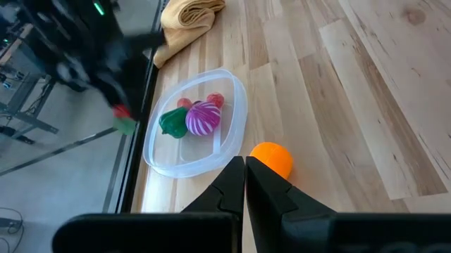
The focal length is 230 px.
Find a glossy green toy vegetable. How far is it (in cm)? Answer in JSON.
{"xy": [173, 121], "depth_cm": 35.2}
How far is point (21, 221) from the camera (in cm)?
229.2
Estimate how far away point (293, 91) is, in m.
0.326
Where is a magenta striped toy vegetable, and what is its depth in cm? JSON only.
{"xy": [203, 117], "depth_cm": 33.6}
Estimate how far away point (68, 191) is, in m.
2.145
